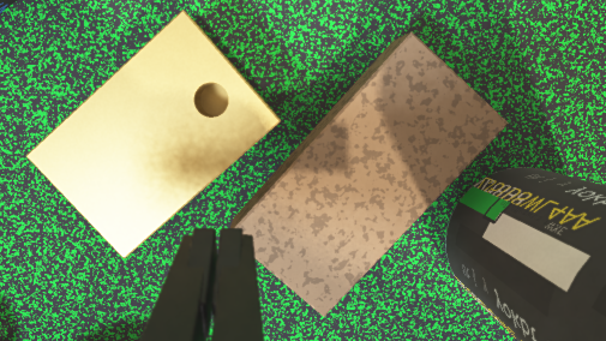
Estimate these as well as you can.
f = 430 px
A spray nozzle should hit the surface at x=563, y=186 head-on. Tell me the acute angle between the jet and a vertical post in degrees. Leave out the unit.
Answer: 90
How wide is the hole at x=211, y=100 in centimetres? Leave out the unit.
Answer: 1.0
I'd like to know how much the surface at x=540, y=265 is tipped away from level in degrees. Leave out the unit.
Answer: 90
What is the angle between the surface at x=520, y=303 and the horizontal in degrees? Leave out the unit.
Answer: 90
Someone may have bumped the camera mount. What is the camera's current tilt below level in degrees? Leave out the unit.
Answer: 80
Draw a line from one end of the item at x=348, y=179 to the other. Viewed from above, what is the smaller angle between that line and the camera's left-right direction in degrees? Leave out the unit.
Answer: 48
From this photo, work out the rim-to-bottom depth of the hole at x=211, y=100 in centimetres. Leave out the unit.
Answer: 1.2
